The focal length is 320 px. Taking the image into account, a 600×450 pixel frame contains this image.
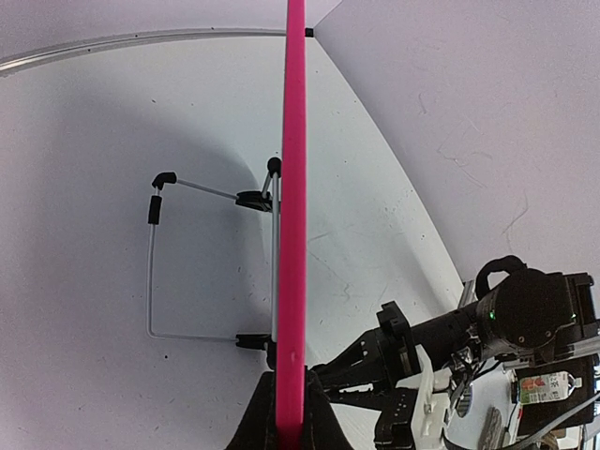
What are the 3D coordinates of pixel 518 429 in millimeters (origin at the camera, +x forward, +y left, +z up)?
(763, -810, -751)

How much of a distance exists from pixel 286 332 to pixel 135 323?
24.6 cm

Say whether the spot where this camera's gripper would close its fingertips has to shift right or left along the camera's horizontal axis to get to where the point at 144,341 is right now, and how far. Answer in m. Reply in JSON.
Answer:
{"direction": "left", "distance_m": 0.134}

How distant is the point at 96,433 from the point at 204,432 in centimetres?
10.5

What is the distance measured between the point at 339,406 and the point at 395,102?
1.991ft

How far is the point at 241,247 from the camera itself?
0.358 m

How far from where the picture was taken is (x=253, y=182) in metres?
0.403

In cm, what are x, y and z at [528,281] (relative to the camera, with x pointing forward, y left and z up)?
(18.0, -16.7, -4.4)

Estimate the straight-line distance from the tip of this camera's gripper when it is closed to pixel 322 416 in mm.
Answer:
29

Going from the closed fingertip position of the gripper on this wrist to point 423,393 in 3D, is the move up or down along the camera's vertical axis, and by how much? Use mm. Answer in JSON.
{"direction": "down", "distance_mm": 64}

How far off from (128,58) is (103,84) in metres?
0.060

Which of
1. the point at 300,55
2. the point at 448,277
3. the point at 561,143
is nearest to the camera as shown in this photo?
the point at 300,55

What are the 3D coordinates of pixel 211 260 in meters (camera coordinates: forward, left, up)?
(0.330, 0.085, -0.043)

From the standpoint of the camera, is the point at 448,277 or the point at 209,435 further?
the point at 448,277

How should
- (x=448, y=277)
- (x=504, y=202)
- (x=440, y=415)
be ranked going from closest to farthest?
(x=440, y=415) < (x=504, y=202) < (x=448, y=277)

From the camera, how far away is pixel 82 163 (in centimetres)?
27.0

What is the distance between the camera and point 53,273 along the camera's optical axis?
224 millimetres

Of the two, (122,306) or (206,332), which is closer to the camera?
(122,306)

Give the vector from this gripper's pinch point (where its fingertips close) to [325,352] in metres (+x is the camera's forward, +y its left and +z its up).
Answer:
(0.286, -0.043, -0.116)

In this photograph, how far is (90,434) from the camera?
19.2 cm

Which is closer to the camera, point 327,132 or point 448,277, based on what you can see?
point 327,132

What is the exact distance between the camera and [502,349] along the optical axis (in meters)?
0.193

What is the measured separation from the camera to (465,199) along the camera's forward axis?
0.652 meters

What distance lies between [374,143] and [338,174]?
0.566 feet

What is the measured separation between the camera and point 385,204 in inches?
22.95

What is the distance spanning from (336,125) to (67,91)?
1.462 feet

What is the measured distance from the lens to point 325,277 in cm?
42.4
